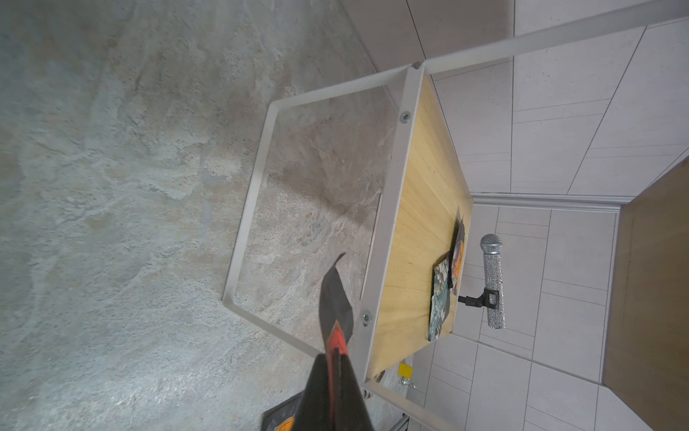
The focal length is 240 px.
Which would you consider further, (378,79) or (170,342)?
(170,342)

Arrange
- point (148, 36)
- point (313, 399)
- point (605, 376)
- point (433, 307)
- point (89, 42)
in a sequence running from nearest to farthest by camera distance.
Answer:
1. point (313, 399)
2. point (89, 42)
3. point (148, 36)
4. point (433, 307)
5. point (605, 376)

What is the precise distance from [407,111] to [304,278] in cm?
23.7

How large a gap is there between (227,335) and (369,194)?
305mm

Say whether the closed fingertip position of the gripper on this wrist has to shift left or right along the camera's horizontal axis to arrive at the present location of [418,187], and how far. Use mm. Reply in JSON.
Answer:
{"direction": "right", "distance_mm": 62}

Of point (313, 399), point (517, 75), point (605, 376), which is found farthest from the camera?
point (517, 75)

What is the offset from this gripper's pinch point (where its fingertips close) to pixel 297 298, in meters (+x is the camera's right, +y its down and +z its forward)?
(-0.050, 0.041, 0.229)

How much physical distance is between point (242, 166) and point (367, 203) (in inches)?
10.02

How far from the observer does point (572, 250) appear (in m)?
0.679

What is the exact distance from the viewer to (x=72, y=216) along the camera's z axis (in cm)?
15.3

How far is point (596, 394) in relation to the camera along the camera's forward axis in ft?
1.964

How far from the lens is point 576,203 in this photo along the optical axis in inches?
26.76

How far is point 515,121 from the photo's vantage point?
19.17 inches

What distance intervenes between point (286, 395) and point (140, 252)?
0.842 feet

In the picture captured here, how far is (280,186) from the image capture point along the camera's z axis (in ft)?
0.922

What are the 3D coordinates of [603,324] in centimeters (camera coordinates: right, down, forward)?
(69.5, 23.4, 61.8)

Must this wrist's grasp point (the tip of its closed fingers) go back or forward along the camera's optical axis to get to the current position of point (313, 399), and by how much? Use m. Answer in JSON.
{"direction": "back", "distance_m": 0.028}

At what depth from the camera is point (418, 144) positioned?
6.74 inches

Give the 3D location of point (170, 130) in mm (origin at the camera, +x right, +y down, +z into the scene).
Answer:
(-130, -71, 190)

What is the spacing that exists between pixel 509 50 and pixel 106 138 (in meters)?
0.262

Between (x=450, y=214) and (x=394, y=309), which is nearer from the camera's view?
(x=394, y=309)

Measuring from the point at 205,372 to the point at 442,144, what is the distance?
11.83 inches

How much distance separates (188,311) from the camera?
0.707 ft

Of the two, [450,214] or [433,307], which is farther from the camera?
[450,214]

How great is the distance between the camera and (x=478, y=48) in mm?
149

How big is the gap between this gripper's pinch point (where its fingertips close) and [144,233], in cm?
17.6

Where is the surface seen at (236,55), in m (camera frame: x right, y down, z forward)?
(-0.092, -0.150, 0.224)
